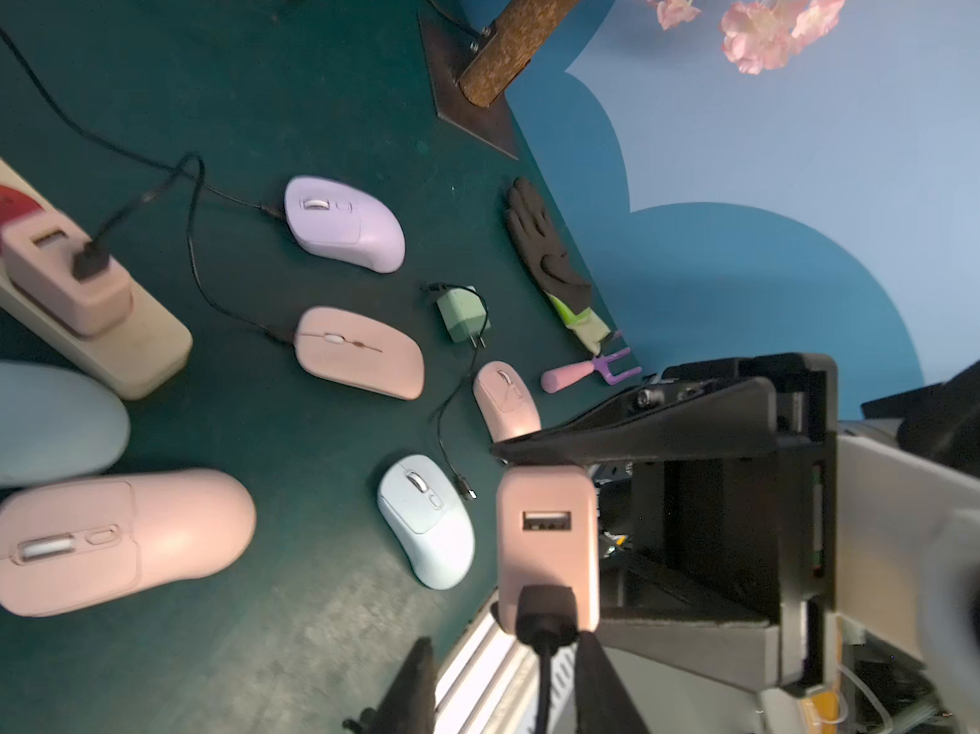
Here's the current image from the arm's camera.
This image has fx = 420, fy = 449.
Input: Treated as a south-up map, would the charger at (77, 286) lie to the south of the white mouse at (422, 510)?
Output: yes
Input: Would shifting the charger to the right, in the camera's view, reduce its clearance from the white mouse?
Output: yes
Input: Considering only the charger and the white mouse, is the white mouse in the background or the foreground?
Output: the background
Input: If the arm picks up objects in order from the left of the image to the right, which does it grab first, the charger or the white mouse?
Output: the charger
Input: Would an on-camera flash light the white mouse more strongly than the charger?
Output: no
